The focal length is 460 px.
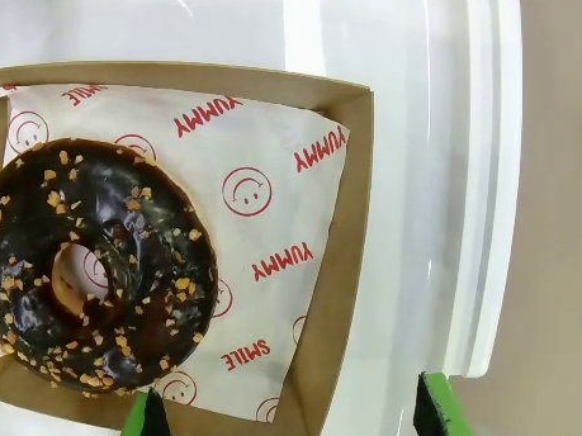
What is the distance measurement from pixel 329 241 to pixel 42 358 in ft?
0.360

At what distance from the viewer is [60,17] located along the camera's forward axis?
14.3cm

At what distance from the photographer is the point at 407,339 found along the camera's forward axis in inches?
7.08

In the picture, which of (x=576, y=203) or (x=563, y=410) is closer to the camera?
(x=576, y=203)

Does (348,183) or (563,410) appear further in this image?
(563,410)

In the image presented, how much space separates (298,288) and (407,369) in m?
0.063

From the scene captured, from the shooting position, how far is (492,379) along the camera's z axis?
0.196 meters

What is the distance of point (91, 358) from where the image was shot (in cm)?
13.9

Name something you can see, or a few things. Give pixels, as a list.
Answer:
- chocolate donut [93, 265]

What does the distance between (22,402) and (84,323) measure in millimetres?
54

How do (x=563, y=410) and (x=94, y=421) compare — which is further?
(x=563, y=410)

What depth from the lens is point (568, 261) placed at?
0.181 metres

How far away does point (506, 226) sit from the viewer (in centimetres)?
14.6

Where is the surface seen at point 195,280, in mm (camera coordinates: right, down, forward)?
(-30, 19, 140)

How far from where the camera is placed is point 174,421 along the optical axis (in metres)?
0.160

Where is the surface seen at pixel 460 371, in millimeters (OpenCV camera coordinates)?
(67, 58, 163)

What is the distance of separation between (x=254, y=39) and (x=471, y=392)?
0.180 m

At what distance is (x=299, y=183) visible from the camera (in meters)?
0.155
